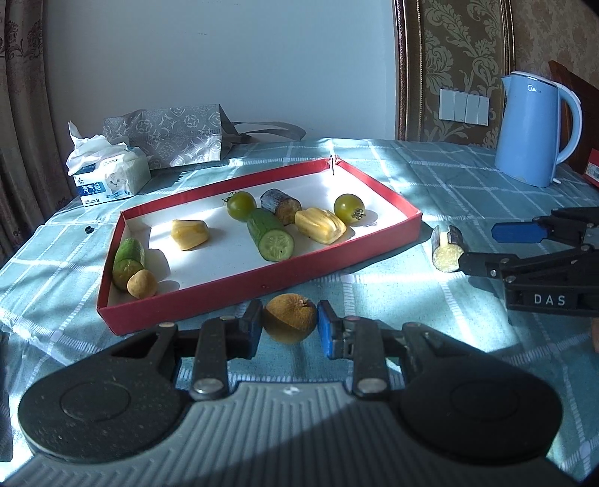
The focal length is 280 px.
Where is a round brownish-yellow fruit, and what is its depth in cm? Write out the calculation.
Location: (290, 323)
Edges: (289, 293), (289, 344)
Size in the image = 344 - 293 = 51 px
True size ~ 2.7 cm
Depth = focal length * true size / size in the image = 280 * 2.7 / 51 = 14.8 cm
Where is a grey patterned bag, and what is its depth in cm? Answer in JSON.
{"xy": [172, 135], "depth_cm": 51.1}
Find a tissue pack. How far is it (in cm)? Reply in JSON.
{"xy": [111, 180], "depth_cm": 41.4}
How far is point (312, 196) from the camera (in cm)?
36.2
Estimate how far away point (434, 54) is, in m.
0.556
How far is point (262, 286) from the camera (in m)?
0.224
